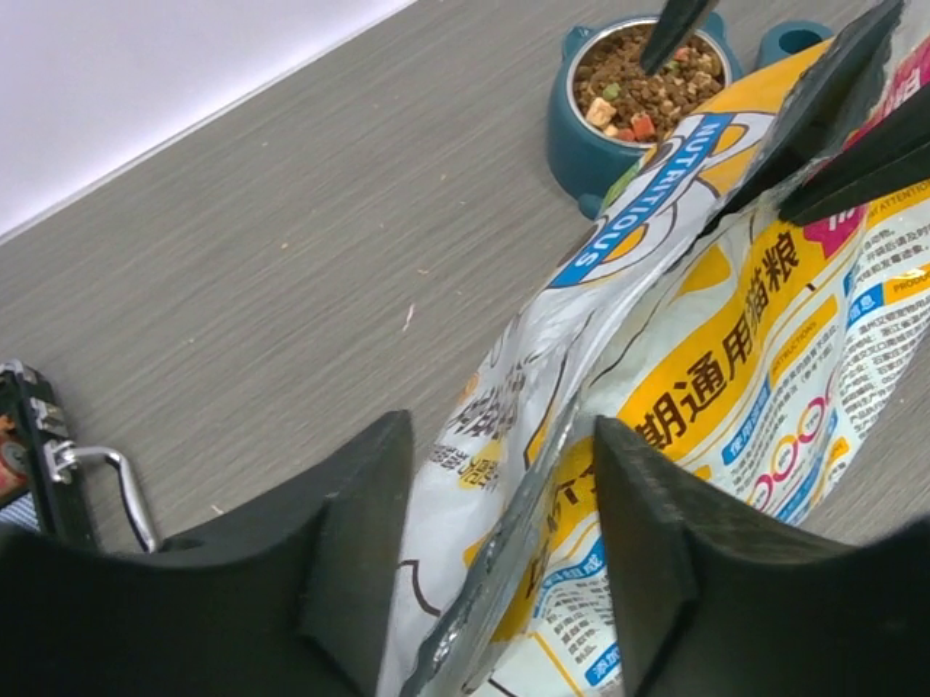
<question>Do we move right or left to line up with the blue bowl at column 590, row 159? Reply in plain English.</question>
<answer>Right, no doubt.</answer>
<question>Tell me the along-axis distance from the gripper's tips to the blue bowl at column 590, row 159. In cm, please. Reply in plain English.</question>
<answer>32 cm.</answer>
